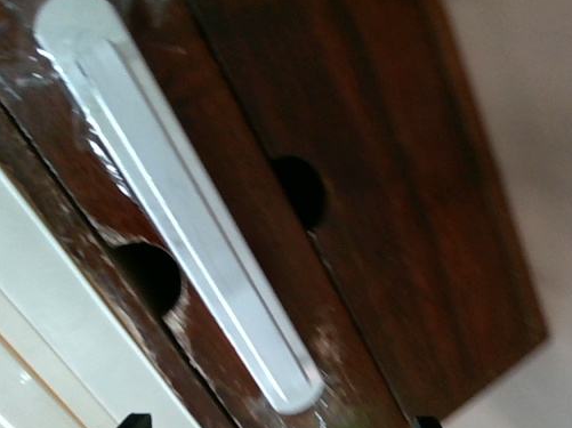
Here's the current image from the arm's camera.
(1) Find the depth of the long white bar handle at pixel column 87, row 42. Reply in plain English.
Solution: The long white bar handle sits 16.3cm from the camera.
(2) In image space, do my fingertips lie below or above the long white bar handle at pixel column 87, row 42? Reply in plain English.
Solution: The fingertips appear below the long white bar handle at pixel column 87, row 42 in the image.
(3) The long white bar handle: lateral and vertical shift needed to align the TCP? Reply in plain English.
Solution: Pointing the fingers straight at the long white bar handle calls for a shift of 7.1cm left and 13.0cm up.
